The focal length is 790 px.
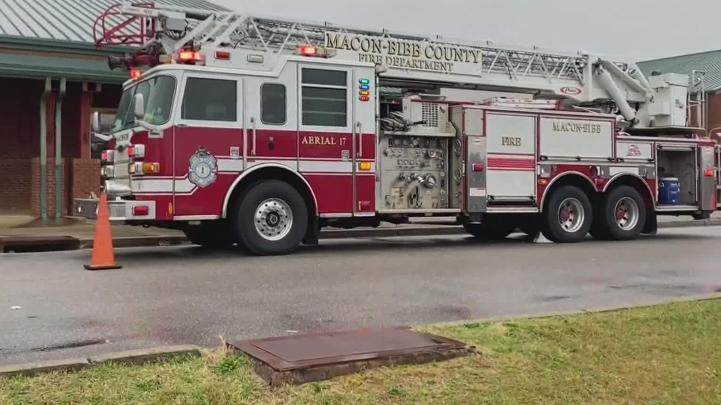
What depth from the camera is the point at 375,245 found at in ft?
43.6

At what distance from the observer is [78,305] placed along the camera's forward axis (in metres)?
6.95

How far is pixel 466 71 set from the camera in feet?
44.3

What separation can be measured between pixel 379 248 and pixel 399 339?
766cm

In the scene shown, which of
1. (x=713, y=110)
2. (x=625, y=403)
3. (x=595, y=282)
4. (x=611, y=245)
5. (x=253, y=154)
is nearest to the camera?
(x=625, y=403)

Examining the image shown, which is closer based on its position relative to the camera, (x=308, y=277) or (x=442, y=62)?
(x=308, y=277)

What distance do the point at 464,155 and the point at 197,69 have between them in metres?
4.46

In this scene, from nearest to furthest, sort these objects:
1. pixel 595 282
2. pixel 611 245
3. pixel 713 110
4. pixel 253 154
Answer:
pixel 595 282, pixel 253 154, pixel 611 245, pixel 713 110

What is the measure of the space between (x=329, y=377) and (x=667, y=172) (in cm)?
1248

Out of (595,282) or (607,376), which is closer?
(607,376)

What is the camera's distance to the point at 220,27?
37.5 ft

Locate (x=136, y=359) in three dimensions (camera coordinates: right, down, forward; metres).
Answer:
(-1.29, 0.90, 4.55)

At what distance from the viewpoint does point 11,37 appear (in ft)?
57.5

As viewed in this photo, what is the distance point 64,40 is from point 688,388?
55.0 ft

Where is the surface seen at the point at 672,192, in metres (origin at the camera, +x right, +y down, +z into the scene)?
(5.80, -0.18, 14.96)

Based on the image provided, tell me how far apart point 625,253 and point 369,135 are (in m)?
4.18

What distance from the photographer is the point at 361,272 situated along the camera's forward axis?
941 cm

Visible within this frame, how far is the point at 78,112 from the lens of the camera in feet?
63.2

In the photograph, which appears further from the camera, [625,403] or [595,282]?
[595,282]

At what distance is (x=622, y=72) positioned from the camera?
1543 centimetres

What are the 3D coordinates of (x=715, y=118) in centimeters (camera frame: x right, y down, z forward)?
(1766, -419, 3999)

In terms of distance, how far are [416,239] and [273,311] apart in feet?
26.9

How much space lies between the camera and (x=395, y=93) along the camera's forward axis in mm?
13060
